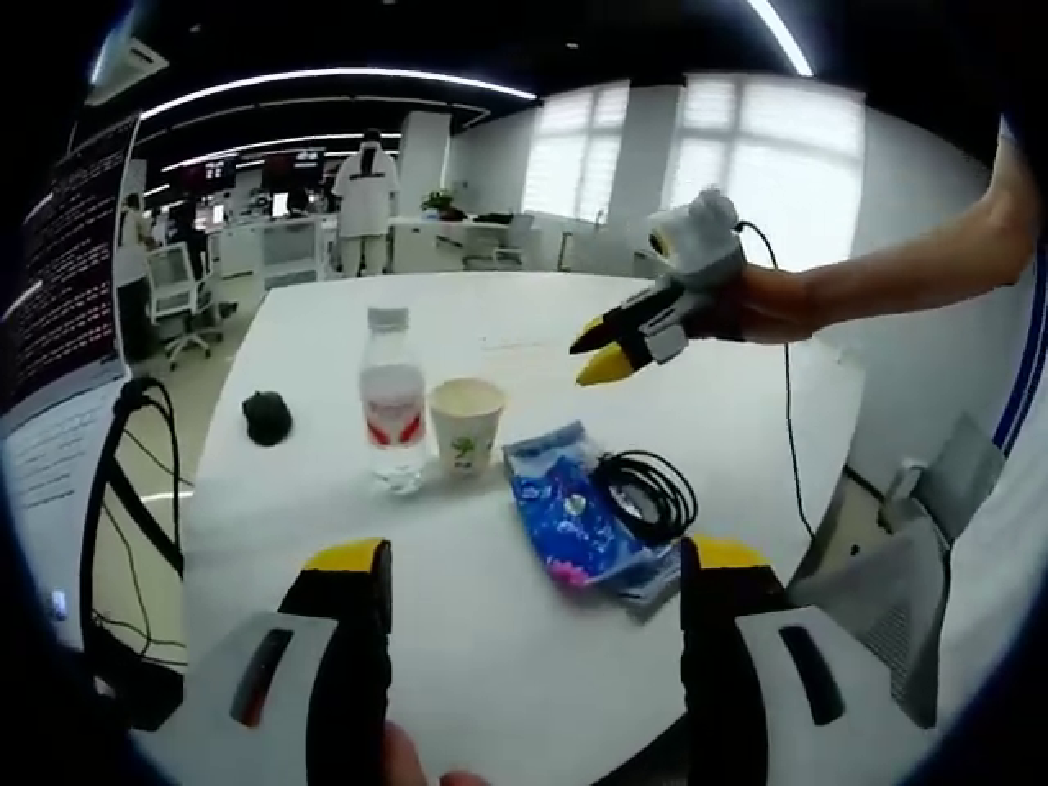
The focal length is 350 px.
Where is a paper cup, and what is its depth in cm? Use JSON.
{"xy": [465, 424], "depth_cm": 30.4}
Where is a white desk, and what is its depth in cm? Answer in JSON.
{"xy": [492, 655], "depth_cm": 19.1}
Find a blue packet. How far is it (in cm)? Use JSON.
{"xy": [565, 516], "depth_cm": 29.0}
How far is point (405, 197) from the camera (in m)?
5.00
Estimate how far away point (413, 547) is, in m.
0.26
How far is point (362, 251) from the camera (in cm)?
246.6
